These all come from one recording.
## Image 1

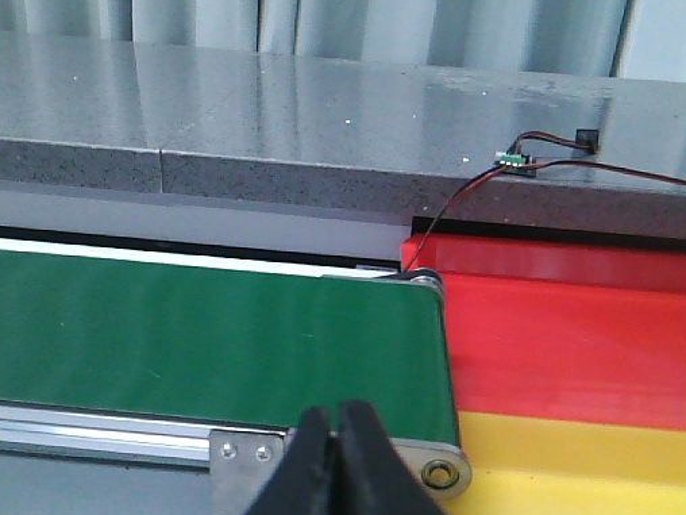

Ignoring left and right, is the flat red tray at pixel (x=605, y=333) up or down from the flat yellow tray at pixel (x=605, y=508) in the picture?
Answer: up
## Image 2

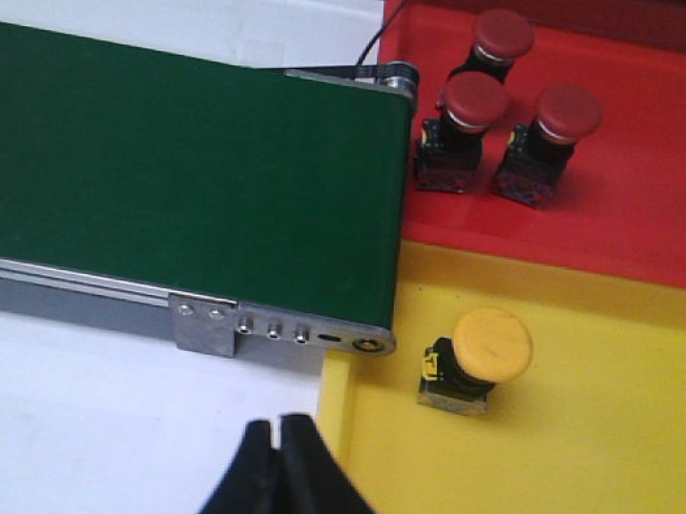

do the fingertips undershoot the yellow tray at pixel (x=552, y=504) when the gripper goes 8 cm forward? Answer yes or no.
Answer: Yes
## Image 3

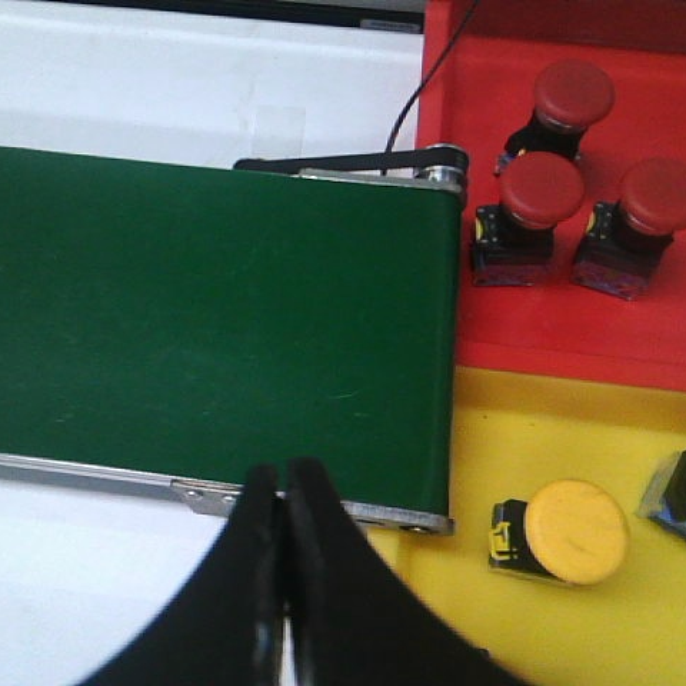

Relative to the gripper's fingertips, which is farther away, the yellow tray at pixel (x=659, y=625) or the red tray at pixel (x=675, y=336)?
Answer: red tray
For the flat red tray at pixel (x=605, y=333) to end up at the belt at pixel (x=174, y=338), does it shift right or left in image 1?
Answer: left
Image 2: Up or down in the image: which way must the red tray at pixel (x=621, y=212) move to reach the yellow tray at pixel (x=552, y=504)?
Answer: down
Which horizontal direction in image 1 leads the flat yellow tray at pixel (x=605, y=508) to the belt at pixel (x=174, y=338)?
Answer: left
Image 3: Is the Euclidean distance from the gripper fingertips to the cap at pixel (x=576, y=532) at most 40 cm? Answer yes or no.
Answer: Yes
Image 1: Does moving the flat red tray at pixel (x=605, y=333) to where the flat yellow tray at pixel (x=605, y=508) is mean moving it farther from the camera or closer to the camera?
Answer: closer
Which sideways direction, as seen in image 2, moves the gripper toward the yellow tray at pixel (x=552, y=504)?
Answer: right
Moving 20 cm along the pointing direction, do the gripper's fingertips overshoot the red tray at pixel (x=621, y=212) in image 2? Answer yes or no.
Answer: No
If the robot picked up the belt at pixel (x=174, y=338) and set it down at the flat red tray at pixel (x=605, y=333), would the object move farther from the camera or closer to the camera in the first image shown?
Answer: farther
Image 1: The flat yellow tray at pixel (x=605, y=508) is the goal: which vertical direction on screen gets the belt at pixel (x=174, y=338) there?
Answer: down
